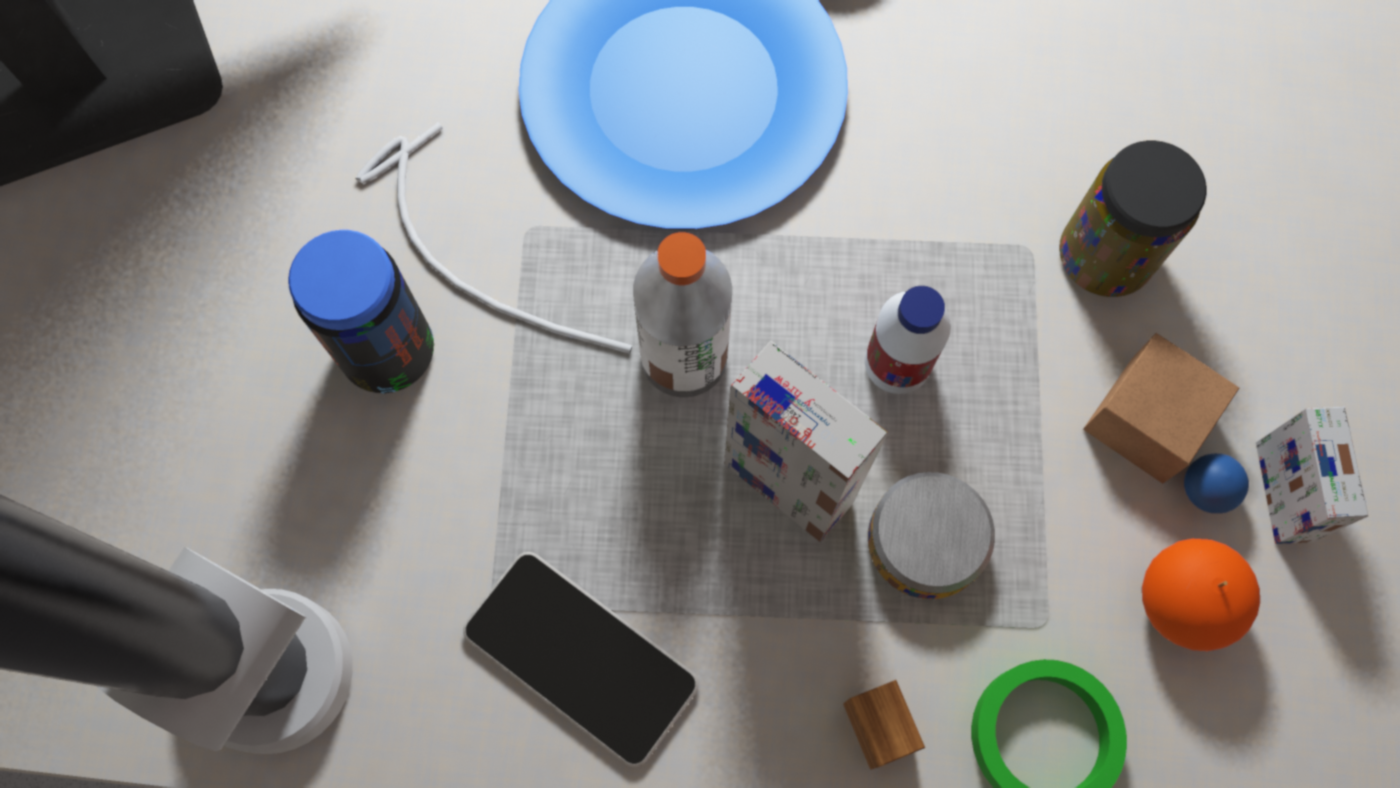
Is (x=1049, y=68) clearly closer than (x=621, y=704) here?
No

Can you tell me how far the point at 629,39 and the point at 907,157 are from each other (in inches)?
9.58

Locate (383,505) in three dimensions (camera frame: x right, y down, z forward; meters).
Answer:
(-0.228, 0.080, 0.941)

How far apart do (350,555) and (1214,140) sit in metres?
0.73

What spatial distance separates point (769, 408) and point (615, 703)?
0.829 ft

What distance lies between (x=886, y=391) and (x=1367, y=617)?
370mm

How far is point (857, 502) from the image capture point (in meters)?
0.94

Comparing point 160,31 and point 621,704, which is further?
point 160,31

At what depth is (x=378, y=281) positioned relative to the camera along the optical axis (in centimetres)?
84.2

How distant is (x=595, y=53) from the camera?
1051mm

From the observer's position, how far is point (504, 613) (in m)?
0.91

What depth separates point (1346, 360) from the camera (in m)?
0.98

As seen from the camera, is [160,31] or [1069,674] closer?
[1069,674]

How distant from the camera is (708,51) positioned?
105.3cm

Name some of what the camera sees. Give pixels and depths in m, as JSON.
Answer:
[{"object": "can", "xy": [931, 535], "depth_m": 0.899}]

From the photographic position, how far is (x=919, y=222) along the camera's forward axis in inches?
39.86

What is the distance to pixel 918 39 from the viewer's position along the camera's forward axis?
3.488ft

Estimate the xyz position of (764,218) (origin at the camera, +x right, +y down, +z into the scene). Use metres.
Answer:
(0.050, -0.136, 1.013)
